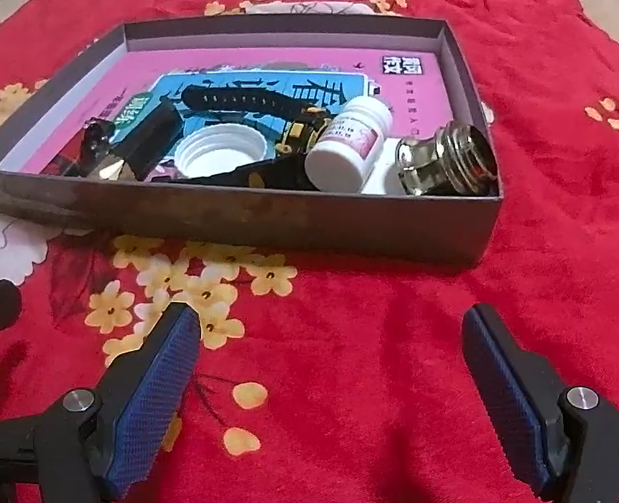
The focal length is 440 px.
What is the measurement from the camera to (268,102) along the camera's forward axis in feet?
0.84

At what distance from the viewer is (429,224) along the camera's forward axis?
0.611ft

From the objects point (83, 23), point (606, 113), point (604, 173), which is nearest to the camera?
point (604, 173)

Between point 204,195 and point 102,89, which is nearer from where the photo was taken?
point 204,195

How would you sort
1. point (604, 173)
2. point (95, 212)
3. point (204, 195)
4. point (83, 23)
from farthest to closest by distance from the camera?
point (83, 23) → point (604, 173) → point (95, 212) → point (204, 195)

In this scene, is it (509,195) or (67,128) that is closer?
(509,195)

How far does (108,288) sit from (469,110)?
8.77 inches

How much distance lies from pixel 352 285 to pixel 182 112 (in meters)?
0.18

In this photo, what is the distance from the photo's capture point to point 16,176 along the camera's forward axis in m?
0.20

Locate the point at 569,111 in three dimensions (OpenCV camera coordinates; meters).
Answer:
(0.188, -0.097, 0.269)

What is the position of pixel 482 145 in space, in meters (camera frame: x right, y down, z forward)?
(0.075, -0.045, 0.177)

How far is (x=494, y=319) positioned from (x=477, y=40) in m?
0.35

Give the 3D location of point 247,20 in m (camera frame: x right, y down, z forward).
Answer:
(-0.056, -0.196, 0.341)

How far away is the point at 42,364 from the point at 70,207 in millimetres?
86

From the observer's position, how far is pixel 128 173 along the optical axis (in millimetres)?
223

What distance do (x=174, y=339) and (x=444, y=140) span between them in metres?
0.13

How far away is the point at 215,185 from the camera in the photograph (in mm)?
186

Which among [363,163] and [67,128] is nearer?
[363,163]

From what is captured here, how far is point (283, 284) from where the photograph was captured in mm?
199

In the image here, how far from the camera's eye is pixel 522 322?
0.570 feet

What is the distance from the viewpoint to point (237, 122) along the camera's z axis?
0.890 feet

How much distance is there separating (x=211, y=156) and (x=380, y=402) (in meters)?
0.16

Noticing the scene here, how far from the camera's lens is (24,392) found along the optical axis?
16.0 centimetres
